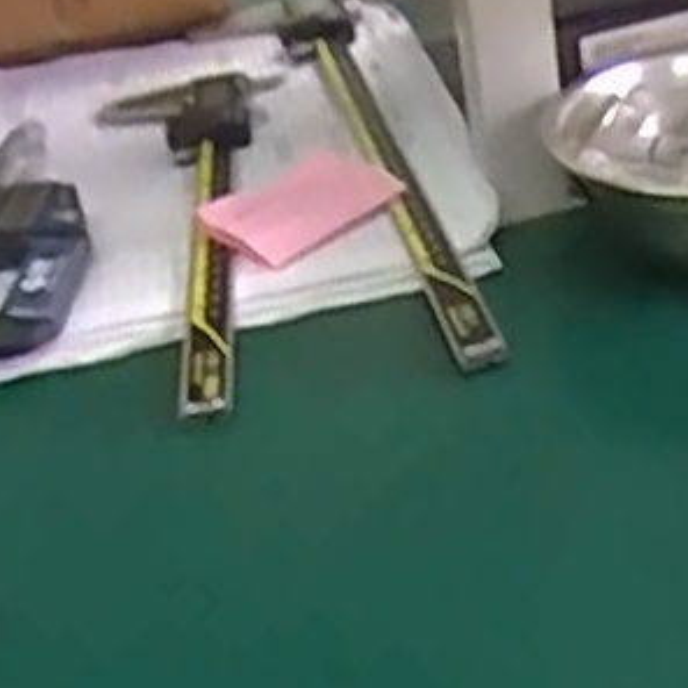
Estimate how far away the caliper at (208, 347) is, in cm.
59.1
